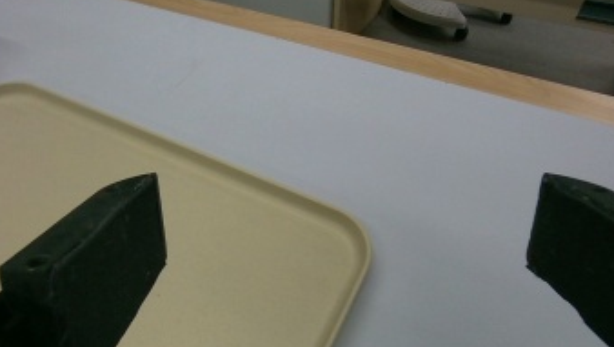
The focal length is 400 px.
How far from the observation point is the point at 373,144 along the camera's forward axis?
1.070ft

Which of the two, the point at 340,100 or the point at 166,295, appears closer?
the point at 166,295

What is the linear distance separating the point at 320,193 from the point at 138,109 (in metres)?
0.189

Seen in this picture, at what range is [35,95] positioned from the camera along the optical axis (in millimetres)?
360

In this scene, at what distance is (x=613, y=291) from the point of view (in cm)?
7.1

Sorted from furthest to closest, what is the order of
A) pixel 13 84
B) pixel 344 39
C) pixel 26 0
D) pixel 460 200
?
pixel 26 0 → pixel 344 39 → pixel 13 84 → pixel 460 200

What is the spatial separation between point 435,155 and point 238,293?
18.8 cm

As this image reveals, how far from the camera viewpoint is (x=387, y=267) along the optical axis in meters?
0.244

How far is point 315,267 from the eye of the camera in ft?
0.794

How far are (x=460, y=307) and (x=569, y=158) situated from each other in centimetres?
17.9

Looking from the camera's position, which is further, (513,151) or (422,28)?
(422,28)

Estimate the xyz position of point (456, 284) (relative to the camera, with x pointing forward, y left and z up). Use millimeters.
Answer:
(236, -90, -66)

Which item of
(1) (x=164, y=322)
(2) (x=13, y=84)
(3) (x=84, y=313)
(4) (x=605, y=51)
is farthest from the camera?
(4) (x=605, y=51)

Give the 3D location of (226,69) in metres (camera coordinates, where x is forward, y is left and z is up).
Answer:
(0.407, 0.083, 0.107)

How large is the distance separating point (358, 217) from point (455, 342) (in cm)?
9.5

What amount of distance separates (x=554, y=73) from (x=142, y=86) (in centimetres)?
157.7

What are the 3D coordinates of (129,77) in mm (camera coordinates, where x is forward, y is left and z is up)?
(394, 178, 97)

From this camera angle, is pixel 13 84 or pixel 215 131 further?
pixel 13 84

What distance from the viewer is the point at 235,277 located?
23.7 cm

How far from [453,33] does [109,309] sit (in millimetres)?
1865

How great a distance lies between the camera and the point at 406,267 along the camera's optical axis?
0.800 feet

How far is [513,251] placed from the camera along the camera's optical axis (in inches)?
9.98

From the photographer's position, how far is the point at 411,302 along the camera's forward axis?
228 millimetres
